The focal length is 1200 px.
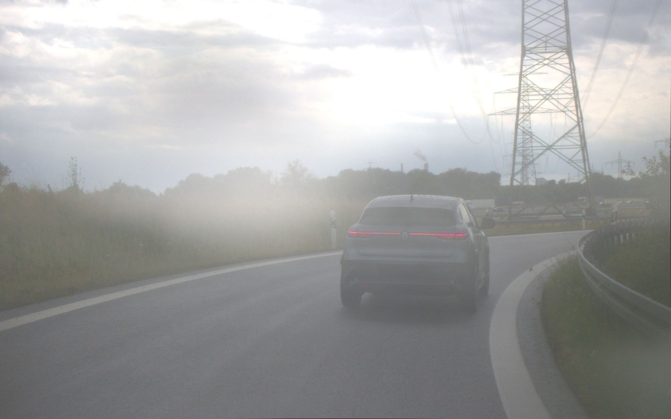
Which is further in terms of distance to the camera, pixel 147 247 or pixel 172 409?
pixel 147 247

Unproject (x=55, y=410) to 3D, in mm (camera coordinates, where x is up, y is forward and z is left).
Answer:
(-1396, 8211, 1907)

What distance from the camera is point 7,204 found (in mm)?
26766

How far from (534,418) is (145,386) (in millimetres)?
3000

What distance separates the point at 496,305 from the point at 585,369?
4180 millimetres

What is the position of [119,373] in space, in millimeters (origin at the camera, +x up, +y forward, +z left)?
(-1368, 9827, 1754)

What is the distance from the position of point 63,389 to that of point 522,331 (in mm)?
6325

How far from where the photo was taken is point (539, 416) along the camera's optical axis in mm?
8425

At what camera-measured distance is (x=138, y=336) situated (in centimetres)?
1196

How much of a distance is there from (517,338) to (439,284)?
164 centimetres

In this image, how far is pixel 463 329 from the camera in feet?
46.7

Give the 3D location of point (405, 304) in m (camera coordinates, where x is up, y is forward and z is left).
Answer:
(-1.19, 14.35, -0.87)

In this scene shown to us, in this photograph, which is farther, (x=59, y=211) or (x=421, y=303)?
(x=59, y=211)

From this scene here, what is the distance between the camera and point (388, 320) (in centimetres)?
1439

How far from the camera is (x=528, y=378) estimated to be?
10200 mm

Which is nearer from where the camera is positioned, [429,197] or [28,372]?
[28,372]

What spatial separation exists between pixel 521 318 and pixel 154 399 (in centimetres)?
683

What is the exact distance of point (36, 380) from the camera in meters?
9.28

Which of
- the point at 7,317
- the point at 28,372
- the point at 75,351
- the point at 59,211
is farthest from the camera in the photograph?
the point at 59,211

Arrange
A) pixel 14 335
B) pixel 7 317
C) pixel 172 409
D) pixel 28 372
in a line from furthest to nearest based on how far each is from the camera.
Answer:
pixel 7 317 → pixel 14 335 → pixel 28 372 → pixel 172 409

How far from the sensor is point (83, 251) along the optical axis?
26.3 metres

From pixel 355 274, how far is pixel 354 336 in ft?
2.42

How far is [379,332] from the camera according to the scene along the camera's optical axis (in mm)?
14393
